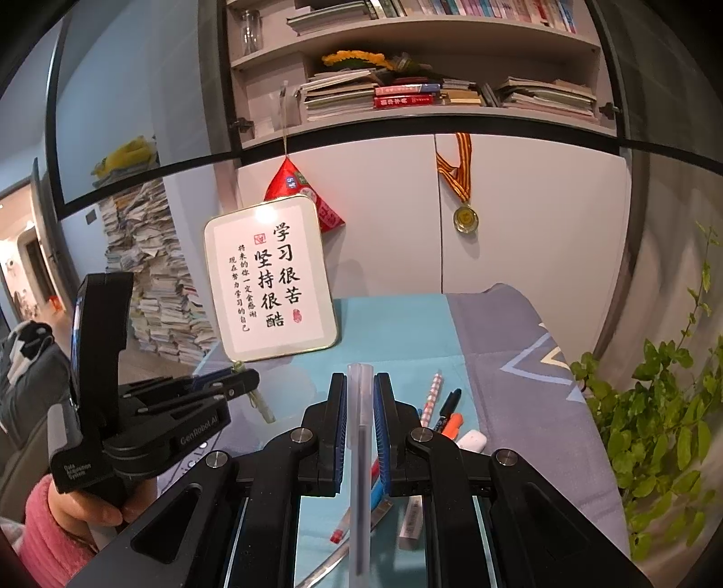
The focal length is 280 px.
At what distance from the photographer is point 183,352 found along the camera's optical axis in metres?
1.220

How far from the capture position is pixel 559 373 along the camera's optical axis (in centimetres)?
30.0

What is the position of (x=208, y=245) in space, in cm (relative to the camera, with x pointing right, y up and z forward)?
(-24.3, 10.2, 39.5)

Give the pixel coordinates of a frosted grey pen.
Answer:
(360,443)

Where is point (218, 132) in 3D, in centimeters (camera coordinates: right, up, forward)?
(-36.9, 46.2, 55.2)

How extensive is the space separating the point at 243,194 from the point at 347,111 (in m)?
0.351

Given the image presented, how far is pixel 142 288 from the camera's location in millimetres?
1101

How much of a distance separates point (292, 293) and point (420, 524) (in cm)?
34.6

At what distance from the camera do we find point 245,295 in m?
0.408

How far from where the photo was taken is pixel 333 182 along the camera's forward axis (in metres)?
0.606

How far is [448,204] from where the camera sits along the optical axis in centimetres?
57.6

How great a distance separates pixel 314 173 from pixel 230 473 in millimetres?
658

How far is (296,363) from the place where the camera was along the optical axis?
1.327 ft

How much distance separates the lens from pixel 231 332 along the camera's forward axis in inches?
16.19

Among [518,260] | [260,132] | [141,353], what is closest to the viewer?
[518,260]

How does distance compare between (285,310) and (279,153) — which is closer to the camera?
(285,310)

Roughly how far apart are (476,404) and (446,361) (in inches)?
3.26

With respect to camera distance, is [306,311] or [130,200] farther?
[130,200]
